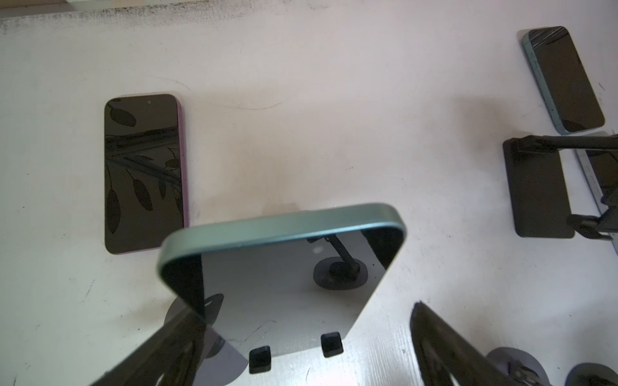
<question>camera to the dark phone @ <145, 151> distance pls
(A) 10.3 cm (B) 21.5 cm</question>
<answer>B</answer>
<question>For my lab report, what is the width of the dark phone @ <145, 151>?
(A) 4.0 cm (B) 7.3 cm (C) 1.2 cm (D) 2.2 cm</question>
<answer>B</answer>
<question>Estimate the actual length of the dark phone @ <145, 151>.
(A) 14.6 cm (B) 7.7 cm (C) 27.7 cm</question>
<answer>A</answer>
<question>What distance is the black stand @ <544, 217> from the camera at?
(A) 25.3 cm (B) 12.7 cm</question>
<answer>A</answer>
